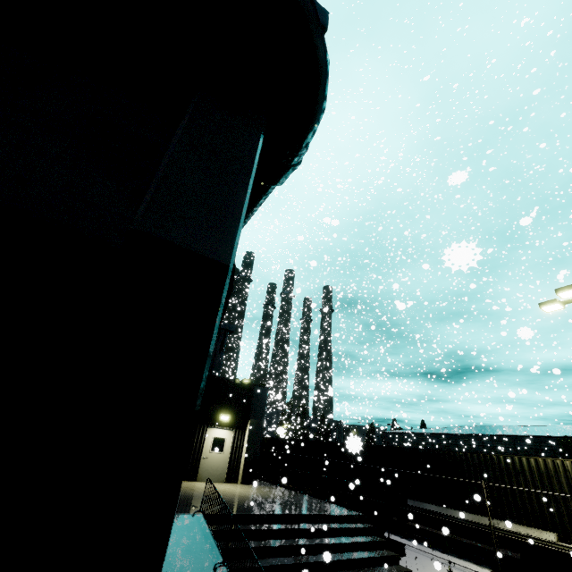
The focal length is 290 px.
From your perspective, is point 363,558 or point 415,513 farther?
point 415,513

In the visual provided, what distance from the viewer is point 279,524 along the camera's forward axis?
9312 millimetres

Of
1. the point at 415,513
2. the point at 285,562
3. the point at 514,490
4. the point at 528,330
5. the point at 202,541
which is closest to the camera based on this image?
the point at 528,330

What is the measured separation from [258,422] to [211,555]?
10.1 meters

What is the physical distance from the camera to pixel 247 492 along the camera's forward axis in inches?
510

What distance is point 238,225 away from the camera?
10.4 feet

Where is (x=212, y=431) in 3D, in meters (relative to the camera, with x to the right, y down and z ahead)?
(-3.96, 7.81, 15.38)

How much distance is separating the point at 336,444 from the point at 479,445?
108ft

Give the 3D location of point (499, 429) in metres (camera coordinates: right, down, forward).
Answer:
(32.86, 22.12, 44.09)

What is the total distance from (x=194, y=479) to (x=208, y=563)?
8911 mm

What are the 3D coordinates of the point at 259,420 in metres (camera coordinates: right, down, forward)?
(-1.54, 7.85, 16.69)

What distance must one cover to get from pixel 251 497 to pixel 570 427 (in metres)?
51.4

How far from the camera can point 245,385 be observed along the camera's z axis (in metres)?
17.2

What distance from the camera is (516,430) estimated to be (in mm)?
41625

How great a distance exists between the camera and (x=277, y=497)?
1252 centimetres

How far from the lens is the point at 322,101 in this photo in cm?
488

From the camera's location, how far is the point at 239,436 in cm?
1599

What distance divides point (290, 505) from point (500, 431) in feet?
150

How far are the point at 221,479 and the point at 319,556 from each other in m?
7.83

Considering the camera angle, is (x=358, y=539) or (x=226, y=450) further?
(x=226, y=450)

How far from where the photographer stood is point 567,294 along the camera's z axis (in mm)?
11109

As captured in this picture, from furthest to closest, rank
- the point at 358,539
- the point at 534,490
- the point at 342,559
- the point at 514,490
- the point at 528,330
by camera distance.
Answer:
1. the point at 514,490
2. the point at 534,490
3. the point at 358,539
4. the point at 342,559
5. the point at 528,330

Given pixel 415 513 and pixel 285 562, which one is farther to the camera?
pixel 415 513
